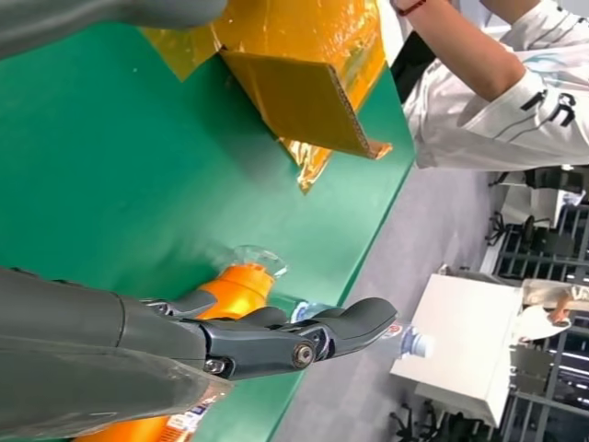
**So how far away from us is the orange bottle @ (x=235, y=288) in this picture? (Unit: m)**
The orange bottle @ (x=235, y=288) sits about 0.419 m away.

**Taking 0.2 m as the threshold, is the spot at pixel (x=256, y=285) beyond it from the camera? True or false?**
True

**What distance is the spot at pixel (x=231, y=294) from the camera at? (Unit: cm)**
Looks like 41.4 cm.

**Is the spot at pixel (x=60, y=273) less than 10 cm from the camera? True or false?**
False

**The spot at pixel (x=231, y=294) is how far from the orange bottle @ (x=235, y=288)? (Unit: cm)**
It's about 0.8 cm.

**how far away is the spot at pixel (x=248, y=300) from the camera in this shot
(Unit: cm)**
It's about 42.2 cm away.

